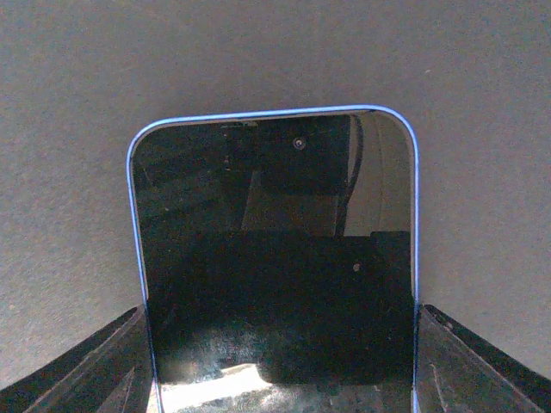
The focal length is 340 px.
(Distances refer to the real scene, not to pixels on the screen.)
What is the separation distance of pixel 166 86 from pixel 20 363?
93 mm

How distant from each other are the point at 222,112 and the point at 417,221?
0.188ft

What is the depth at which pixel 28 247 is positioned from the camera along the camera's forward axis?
9.5cm

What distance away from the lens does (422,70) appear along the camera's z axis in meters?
0.088

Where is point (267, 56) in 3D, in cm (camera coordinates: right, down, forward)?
(-0.1, -4.0, 8.8)

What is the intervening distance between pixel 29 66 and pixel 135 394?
8.9 centimetres

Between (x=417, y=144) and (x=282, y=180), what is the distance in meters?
0.039

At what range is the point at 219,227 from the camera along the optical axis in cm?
8.4

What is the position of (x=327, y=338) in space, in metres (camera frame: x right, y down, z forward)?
(0.014, 0.033, 0.086)

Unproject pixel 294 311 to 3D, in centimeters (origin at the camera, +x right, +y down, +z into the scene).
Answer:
(0.6, 2.6, 8.6)

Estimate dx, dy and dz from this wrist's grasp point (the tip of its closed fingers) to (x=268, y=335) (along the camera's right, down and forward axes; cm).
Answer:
(-0.4, 0.0, -0.9)

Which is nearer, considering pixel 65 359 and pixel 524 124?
pixel 65 359

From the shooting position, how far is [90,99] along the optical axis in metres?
0.089

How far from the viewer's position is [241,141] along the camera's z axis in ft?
0.266

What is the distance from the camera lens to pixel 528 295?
96 mm

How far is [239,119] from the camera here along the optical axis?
8.1cm

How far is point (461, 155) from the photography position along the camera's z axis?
0.091 meters

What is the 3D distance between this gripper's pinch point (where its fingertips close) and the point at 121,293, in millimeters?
47

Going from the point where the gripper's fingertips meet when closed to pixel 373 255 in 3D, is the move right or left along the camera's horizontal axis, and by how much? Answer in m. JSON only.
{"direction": "right", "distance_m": 0.022}

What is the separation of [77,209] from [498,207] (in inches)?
4.61

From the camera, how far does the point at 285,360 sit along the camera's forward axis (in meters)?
0.087

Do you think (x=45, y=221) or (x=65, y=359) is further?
(x=45, y=221)

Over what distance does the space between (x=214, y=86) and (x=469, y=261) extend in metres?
0.086
